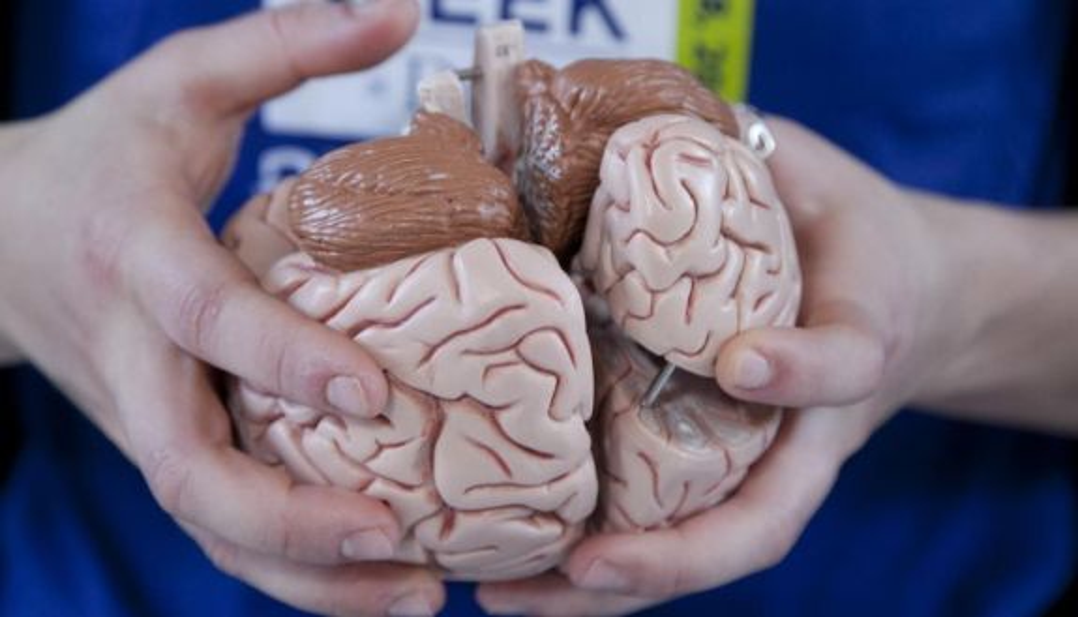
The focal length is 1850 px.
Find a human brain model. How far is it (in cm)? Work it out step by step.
Location: (529, 327)
Edge pixels: (231, 406), (793, 254)
Span in the image = √((793 − 231)² + (406 − 254)²) = 582 px
True span ≈ 14.8 cm
Depth = focal length × true span / span in the image = 1850 × 14.8 / 582 = 47.0 cm
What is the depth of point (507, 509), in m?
0.481
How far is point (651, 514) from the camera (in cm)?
49.6
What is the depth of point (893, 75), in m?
0.651
